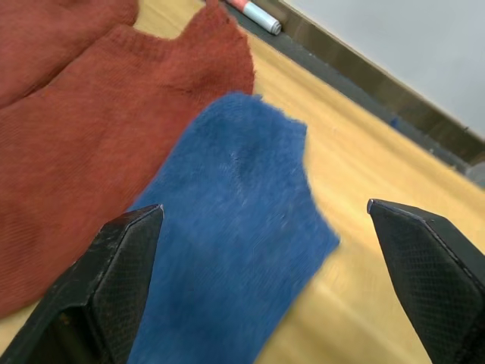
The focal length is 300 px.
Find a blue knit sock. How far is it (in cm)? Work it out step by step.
Location: (245, 240)
Opposite edges: (144, 193), (294, 298)
Size in the image = √((294 - 144)² + (298 - 193)²) = 183 px
Actual size ≈ 7.5 cm
Distance from the camera = focal length · actual size / size in the image = 300 · 7.5 / 183 = 12.3 cm
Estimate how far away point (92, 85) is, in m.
0.150
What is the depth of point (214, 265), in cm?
11.4
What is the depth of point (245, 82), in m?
0.155
